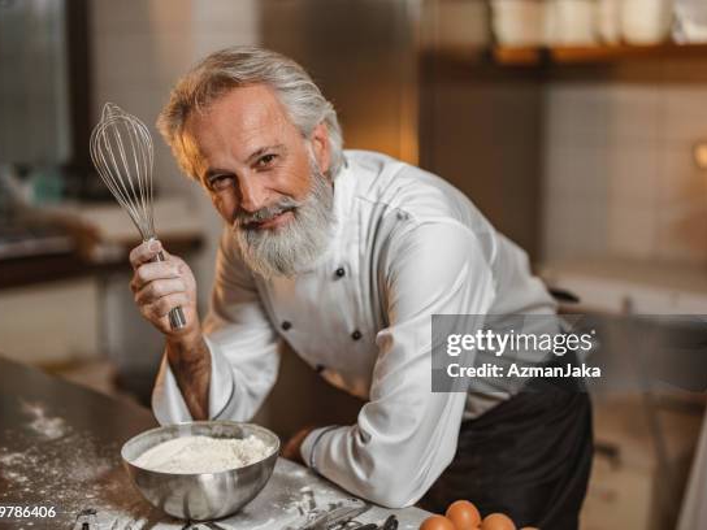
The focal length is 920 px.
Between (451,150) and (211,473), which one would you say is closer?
(211,473)

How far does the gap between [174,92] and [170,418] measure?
1.73 ft

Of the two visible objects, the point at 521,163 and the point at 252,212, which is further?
the point at 521,163

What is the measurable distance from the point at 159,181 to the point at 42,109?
0.59 metres

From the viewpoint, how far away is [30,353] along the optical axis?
323cm

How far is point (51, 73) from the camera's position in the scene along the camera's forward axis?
3.65 metres

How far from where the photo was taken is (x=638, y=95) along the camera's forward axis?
3.12 meters

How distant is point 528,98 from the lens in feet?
10.6

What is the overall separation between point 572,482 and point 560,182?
5.97ft

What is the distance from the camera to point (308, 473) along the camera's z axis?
4.56ft

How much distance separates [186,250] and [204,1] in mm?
880

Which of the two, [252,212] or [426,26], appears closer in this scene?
[252,212]

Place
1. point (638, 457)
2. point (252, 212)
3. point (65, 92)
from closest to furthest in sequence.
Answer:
point (252, 212) < point (638, 457) < point (65, 92)

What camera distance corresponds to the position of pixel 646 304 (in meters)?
2.66

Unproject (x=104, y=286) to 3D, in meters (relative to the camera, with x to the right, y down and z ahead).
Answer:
(-0.92, 0.08, 3.41)

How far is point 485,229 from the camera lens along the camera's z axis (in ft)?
5.26

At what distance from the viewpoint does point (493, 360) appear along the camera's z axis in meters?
1.64

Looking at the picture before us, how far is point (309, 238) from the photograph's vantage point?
4.65 feet

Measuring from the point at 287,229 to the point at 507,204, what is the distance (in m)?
1.92

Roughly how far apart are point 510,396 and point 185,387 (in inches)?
23.3

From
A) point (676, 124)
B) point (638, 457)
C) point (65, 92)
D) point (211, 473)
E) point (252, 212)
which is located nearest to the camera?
point (211, 473)

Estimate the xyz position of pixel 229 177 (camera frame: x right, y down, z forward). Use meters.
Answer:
(-0.18, -0.13, 1.36)

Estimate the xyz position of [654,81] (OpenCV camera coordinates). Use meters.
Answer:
(1.01, -0.61, 3.08)
